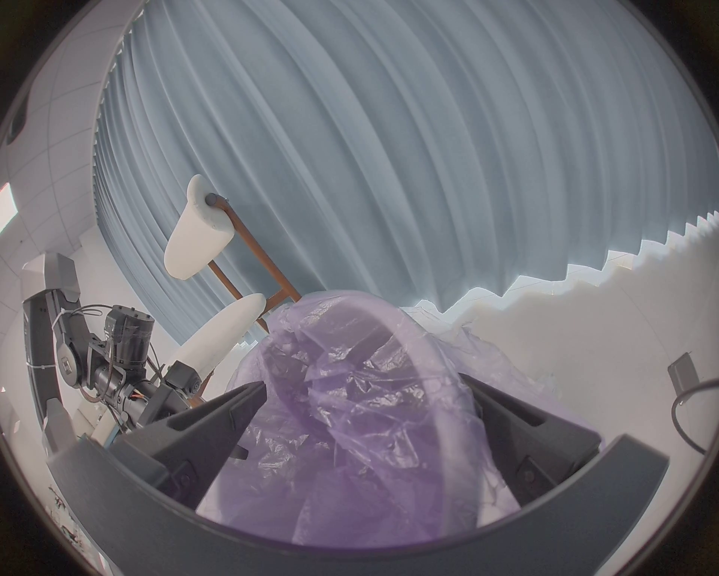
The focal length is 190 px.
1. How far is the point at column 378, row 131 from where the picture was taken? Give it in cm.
38.9 centimeters
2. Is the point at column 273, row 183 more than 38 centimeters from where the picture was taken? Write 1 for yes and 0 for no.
1
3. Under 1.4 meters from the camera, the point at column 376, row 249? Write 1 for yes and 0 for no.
1
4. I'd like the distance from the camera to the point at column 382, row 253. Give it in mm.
650 millimeters
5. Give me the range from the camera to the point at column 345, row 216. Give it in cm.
56.7 centimeters
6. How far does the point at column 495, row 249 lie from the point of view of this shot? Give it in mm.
493 millimeters
